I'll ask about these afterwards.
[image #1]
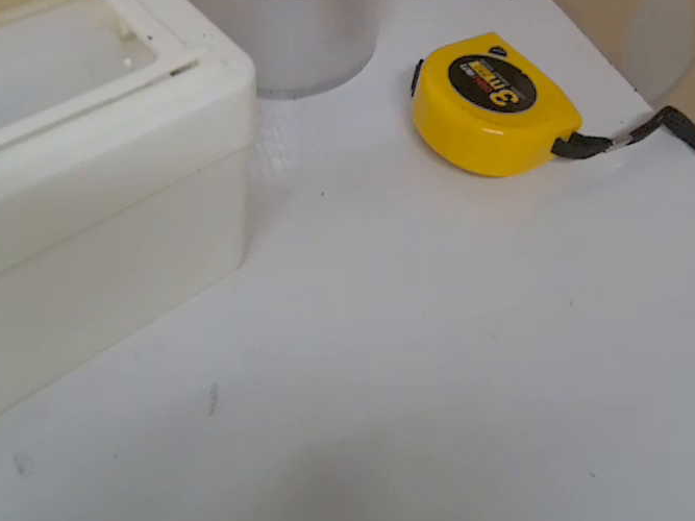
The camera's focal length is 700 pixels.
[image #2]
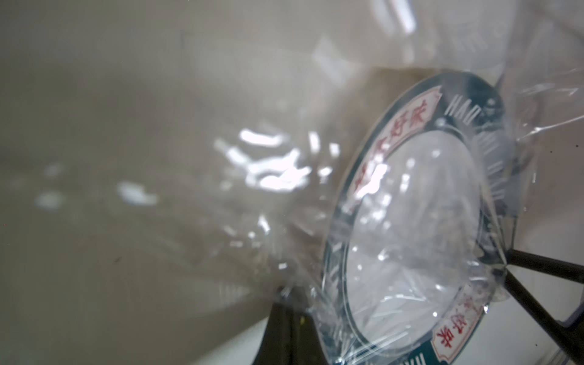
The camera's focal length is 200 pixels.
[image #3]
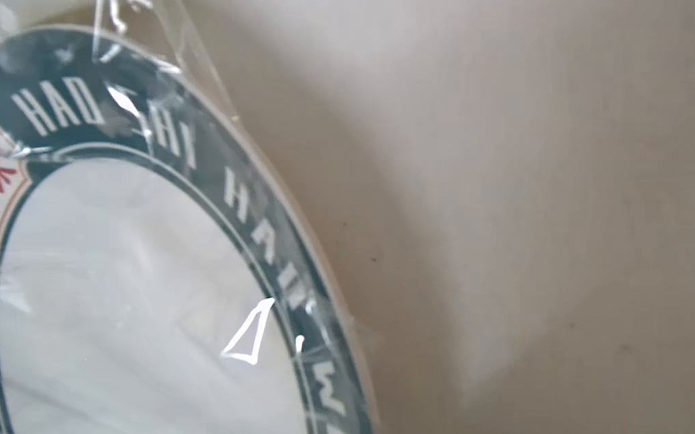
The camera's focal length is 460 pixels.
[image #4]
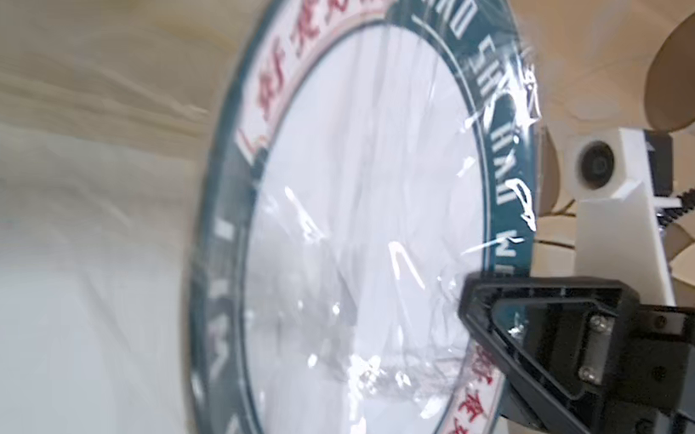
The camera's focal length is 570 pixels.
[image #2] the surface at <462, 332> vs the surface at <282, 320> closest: The surface at <282, 320>
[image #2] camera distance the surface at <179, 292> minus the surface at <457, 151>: -4 centimetres
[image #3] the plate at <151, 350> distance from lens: 13 centimetres
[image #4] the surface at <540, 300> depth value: 24 centimetres
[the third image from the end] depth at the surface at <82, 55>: 5 centimetres
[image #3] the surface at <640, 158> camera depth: 7 centimetres
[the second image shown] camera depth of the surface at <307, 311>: 8 centimetres
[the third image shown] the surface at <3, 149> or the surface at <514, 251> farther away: The surface at <3, 149>
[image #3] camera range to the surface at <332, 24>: 9 centimetres
